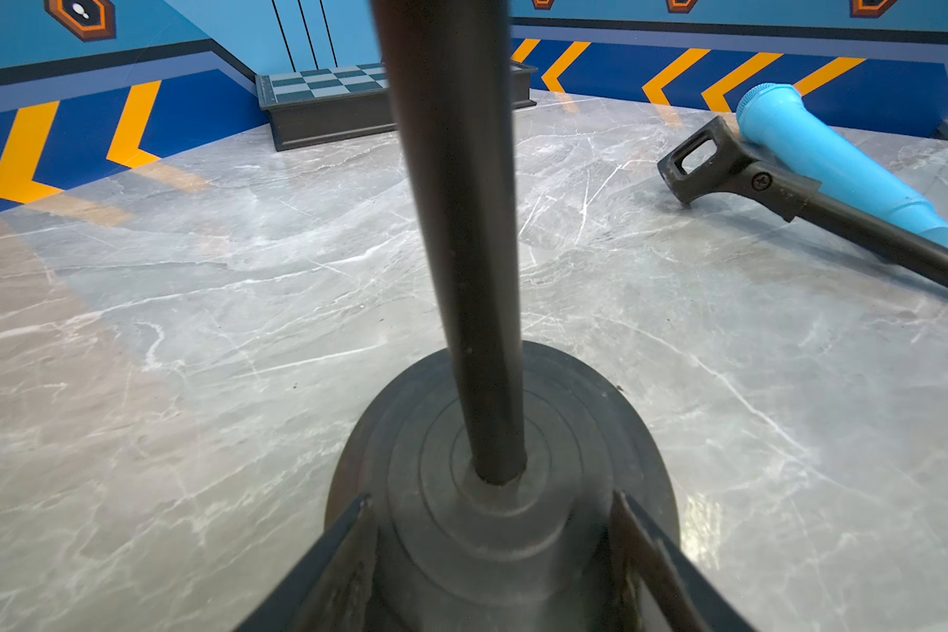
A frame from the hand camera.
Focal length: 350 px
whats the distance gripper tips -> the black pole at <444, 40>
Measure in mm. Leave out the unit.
97
